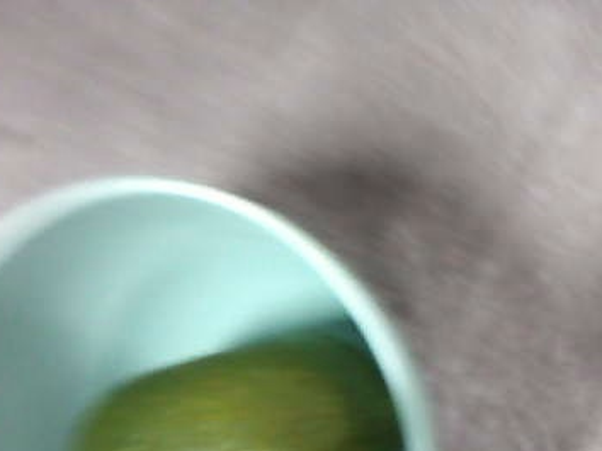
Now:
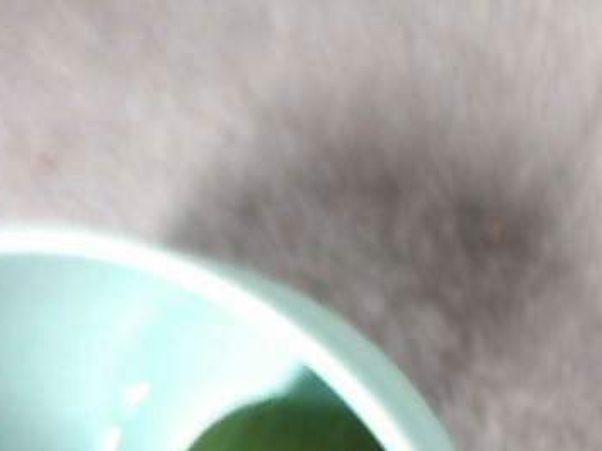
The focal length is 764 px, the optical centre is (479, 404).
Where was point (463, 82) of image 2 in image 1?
[429, 149]
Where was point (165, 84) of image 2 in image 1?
[210, 156]
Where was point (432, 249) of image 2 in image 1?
[407, 273]
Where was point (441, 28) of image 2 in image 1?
[413, 111]
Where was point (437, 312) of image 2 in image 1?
[411, 321]
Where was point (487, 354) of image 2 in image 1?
[449, 354]
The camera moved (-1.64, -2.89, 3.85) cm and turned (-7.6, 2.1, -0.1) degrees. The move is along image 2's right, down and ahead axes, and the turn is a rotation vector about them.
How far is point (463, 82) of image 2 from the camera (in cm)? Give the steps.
Same point in image 1: (429, 149)
Lens distortion: small
With the camera's turn undone = (429, 149) rotated by (7.6, -2.1, 0.1) degrees = (398, 29)
Shift in x = 398 − 463 = -65 px
Pixels from centre = 398 − 479 = -81 px
Depth = (focal length × move right − pixels from centre × move ahead) / shift = (764 × (-1.64) − (-81) × 3.85) / (-65) = (-1252.96 − (-311.85)) / (-65) = -941.11 / (-65) = 14.5 cm
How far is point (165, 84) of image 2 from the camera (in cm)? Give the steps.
Same point in image 1: (210, 156)
Lens distortion: small
With the camera's turn undone = (210, 156) rotated by (7.6, -2.1, 0.1) degrees = (163, 33)
Shift in y = 33 − 84 = -51 px
Pixels from centre = 33 − 404 = -371 px
Depth = (focal length × move down − pixels from centre × move ahead) / shift = (764 × (-2.89) − (-371) × 3.85) / (-51) = (-2207.96 − (-1428.35)) / (-51) = -779.61 / (-51) = 15.3 cm
